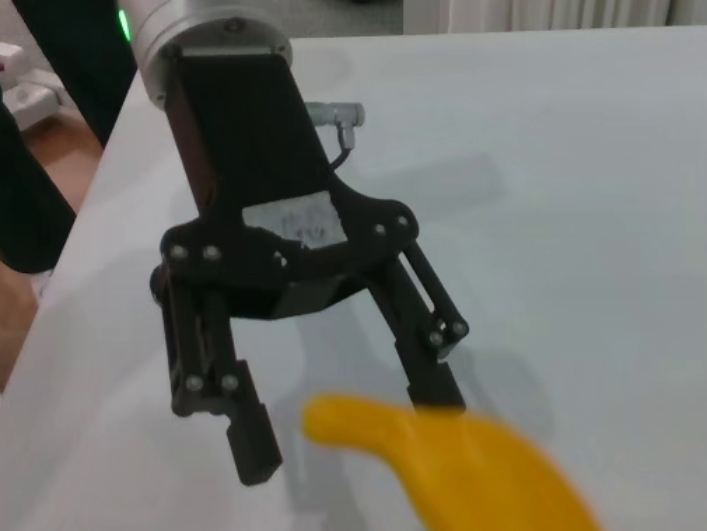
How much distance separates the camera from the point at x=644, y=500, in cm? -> 32.3
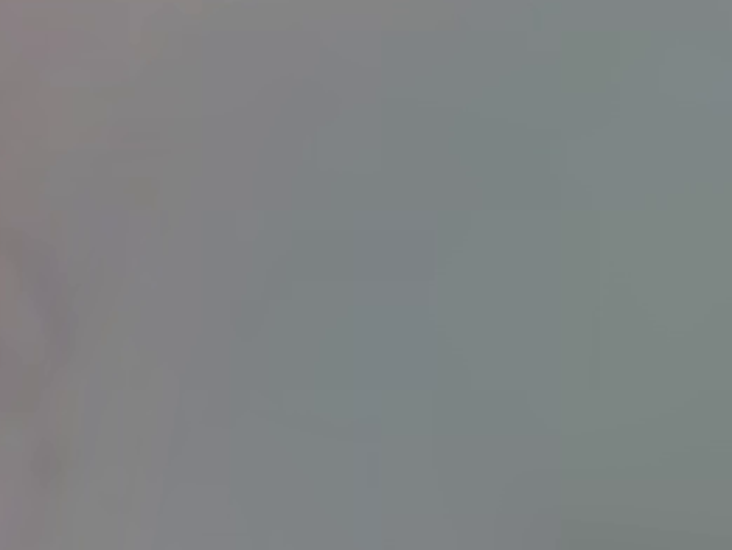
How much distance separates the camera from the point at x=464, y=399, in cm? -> 25.5
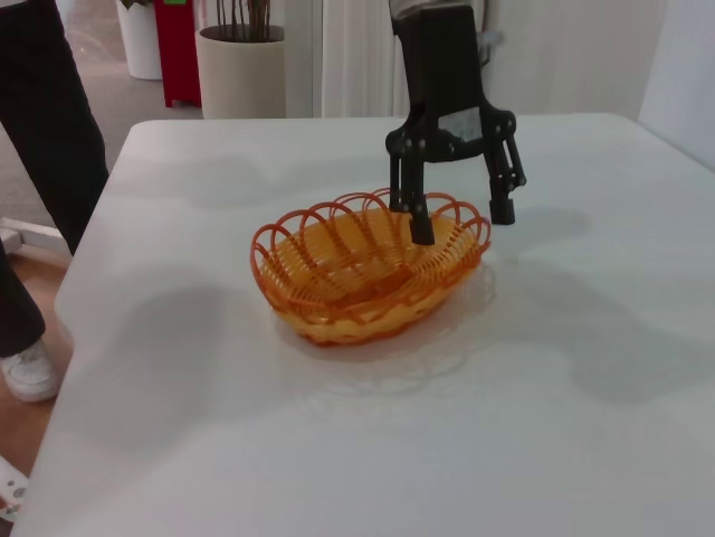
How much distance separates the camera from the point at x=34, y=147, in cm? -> 116.2
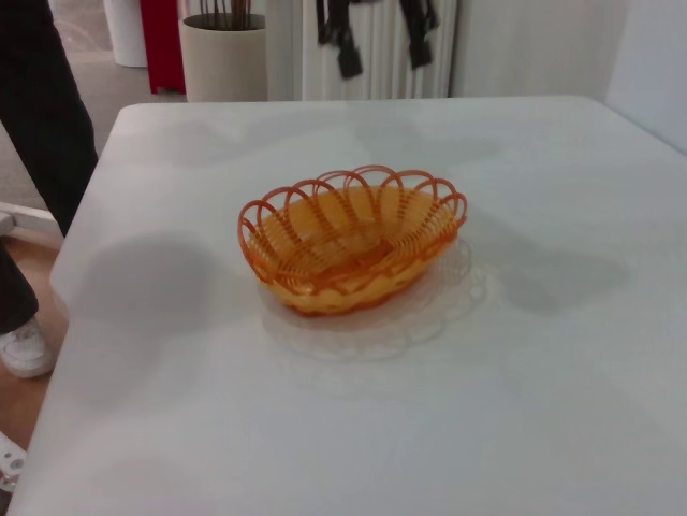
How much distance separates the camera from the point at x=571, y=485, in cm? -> 30.6
